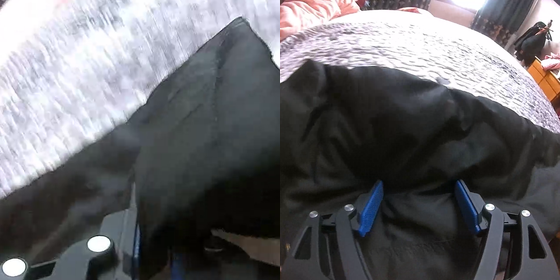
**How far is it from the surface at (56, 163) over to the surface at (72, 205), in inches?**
3.4

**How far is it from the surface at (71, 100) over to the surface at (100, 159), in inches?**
5.5

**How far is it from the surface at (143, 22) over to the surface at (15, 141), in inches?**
11.9

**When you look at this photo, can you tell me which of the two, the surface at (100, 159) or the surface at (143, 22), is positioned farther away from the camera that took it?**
surface at (143, 22)

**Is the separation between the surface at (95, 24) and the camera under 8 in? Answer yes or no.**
No

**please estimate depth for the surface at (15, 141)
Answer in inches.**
18.3

